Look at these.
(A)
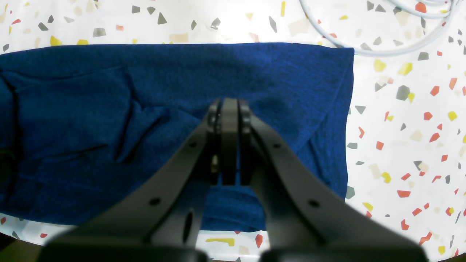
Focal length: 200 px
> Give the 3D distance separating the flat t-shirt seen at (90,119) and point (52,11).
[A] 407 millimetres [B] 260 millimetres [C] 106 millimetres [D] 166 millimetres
C
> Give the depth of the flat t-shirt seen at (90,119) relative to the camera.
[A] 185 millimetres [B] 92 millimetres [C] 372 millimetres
A
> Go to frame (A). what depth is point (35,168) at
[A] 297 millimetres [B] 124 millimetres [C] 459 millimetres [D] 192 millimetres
D
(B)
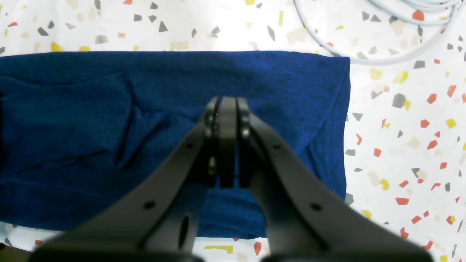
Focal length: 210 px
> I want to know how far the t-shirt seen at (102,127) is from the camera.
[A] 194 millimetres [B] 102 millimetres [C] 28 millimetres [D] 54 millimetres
A
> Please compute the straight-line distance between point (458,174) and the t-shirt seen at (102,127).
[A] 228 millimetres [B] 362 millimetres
B
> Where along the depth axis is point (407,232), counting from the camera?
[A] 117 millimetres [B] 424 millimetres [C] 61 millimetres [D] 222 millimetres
D
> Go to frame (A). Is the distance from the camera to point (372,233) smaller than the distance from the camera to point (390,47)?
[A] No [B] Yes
B
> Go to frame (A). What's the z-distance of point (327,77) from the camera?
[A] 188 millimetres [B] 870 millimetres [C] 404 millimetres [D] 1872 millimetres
A
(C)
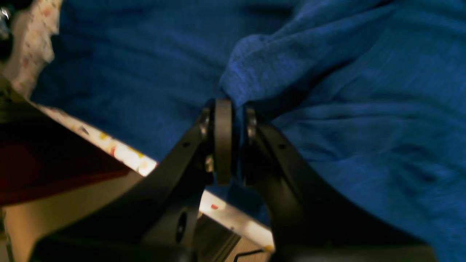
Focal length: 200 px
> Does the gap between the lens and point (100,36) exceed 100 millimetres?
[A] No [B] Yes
B
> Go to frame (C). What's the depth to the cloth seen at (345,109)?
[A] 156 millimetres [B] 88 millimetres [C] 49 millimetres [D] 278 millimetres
A
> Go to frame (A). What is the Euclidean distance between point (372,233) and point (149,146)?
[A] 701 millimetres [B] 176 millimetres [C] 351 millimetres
B
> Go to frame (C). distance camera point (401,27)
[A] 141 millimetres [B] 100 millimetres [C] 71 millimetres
A
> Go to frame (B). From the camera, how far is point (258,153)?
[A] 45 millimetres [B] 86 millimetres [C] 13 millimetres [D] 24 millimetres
B
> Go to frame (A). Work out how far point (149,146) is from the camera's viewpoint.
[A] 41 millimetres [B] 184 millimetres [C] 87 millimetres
B
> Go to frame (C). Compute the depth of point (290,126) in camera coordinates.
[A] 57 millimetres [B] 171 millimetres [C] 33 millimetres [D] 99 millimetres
B
